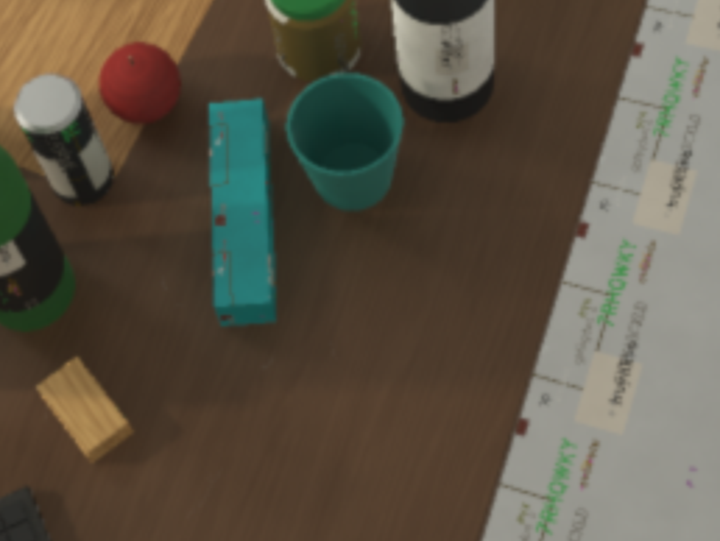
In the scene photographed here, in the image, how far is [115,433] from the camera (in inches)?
51.70

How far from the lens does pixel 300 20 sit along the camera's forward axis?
1365 mm

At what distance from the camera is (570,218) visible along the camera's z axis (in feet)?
4.53

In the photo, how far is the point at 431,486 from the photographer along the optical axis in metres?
1.30

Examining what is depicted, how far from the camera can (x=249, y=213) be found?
1.36 meters

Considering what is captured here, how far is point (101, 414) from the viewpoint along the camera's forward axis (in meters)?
1.32

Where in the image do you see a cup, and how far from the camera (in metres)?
(347, 138), 1.412 metres

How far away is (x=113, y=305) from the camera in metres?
1.38

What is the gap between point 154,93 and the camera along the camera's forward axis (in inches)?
55.00
